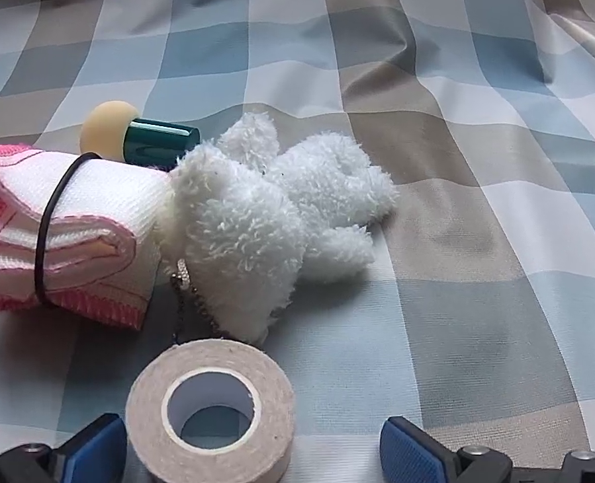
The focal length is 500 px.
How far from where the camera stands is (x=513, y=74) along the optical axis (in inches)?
14.16

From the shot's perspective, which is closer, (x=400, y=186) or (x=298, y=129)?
(x=400, y=186)

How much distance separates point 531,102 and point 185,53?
25.5cm

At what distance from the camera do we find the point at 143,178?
172mm

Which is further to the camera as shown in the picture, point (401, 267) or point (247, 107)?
point (247, 107)

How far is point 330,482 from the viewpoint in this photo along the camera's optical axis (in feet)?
0.457

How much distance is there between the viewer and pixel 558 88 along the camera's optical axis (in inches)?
14.08

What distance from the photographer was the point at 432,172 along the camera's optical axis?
251mm

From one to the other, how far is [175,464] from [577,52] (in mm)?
447

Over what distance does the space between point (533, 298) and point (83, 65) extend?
0.331 meters

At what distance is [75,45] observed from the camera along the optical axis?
0.346 metres

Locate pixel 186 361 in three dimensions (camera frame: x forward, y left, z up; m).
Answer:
(0.139, 0.032, -0.035)

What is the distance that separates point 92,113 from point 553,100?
12.81 inches

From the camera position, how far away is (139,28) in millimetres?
357

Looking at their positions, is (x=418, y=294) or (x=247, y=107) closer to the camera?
(x=418, y=294)

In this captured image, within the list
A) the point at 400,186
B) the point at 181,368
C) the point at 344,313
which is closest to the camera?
the point at 181,368

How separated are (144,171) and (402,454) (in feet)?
0.436

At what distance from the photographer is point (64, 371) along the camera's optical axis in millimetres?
158

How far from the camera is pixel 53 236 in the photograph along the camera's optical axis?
144 millimetres

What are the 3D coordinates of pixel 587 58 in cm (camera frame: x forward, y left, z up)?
(36.1, -25.5, 16.8)

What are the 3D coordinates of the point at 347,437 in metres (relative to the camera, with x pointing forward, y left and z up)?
(0.150, -0.017, -0.063)

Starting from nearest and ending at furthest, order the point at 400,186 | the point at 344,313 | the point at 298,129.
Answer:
the point at 344,313 → the point at 400,186 → the point at 298,129

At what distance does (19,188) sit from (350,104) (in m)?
0.201
